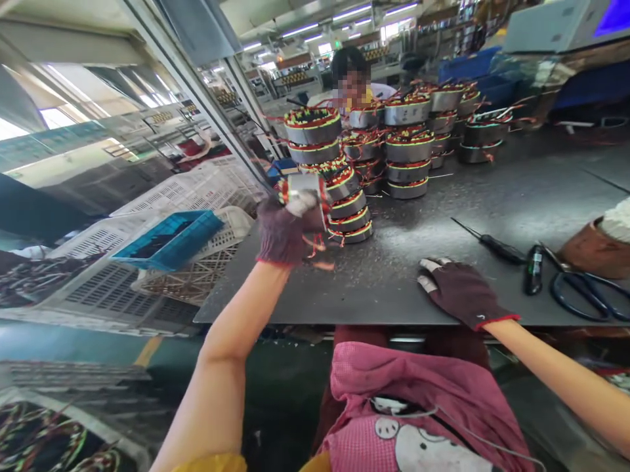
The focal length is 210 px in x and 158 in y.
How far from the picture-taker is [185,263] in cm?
73.0

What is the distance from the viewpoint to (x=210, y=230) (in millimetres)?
775

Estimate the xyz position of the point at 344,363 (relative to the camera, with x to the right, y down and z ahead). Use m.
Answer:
(0.070, 0.384, 0.467)

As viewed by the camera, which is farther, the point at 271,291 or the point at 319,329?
the point at 319,329

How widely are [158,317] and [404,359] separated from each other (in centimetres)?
115.7

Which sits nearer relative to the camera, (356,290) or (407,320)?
(407,320)

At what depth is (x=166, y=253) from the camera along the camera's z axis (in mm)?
660

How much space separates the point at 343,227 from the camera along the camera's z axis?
492mm

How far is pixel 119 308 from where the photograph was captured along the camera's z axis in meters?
0.982

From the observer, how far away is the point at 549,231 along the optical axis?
1.257 ft

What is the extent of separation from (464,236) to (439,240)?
0.059 meters

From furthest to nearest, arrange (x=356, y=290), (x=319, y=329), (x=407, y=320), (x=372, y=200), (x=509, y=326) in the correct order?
(x=319, y=329), (x=372, y=200), (x=356, y=290), (x=407, y=320), (x=509, y=326)

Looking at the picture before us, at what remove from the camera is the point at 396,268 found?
1.419ft

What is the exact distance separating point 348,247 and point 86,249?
1.486 metres

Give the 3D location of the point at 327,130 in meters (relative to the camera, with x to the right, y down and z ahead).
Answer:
(0.027, -0.286, 0.416)

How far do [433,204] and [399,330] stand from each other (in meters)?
0.852

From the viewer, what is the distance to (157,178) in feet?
12.626

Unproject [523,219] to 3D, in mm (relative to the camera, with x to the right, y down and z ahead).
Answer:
(491, -50, 428)

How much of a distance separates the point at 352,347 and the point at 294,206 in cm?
49.6

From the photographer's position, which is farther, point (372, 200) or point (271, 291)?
point (372, 200)

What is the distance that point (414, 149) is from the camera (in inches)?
18.49

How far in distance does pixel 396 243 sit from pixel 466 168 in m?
0.484

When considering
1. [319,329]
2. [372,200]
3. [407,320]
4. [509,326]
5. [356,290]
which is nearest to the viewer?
[509,326]
